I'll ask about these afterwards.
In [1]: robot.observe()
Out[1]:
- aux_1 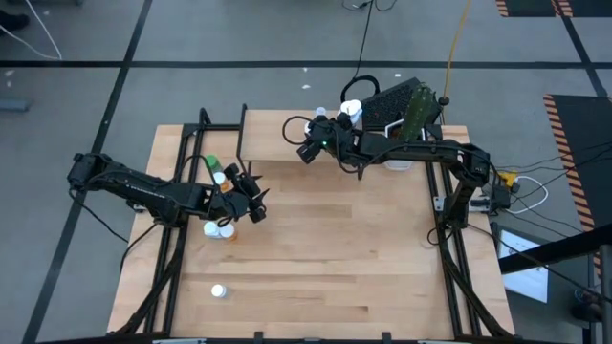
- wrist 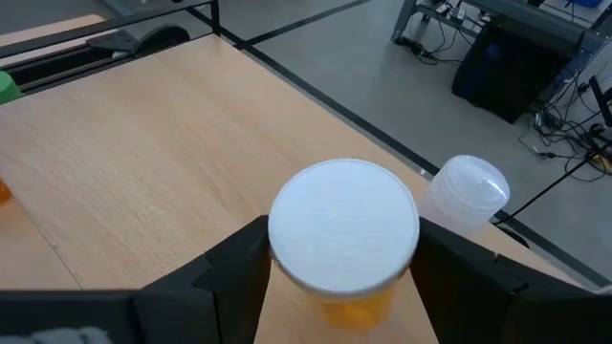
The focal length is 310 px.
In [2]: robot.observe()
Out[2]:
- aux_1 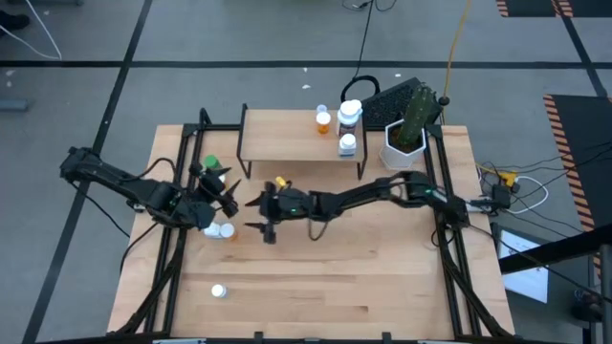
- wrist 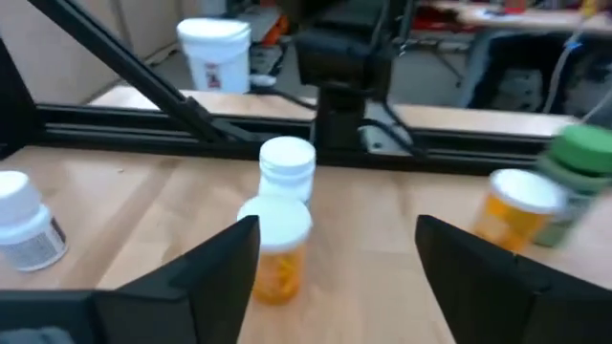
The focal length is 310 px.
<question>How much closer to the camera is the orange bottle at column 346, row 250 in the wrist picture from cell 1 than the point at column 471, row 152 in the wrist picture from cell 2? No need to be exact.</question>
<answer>26 cm</answer>
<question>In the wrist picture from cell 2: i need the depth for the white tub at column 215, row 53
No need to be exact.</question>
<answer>approximately 181 cm</answer>
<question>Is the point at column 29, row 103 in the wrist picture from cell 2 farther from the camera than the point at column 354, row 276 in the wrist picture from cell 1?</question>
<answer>yep</answer>
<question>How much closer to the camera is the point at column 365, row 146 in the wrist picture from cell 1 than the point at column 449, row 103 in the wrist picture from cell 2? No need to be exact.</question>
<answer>228 cm</answer>
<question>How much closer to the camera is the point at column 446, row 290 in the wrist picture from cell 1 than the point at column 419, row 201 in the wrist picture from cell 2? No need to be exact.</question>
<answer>23 cm</answer>
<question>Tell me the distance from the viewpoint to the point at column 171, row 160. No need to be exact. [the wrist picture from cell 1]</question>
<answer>approximately 20 cm</answer>
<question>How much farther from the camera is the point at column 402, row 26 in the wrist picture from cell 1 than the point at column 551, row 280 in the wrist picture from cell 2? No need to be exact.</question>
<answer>237 cm</answer>
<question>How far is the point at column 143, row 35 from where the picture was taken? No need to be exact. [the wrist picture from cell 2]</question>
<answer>approximately 261 cm</answer>
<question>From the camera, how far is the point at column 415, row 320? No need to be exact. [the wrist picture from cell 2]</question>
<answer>approximately 21 cm</answer>
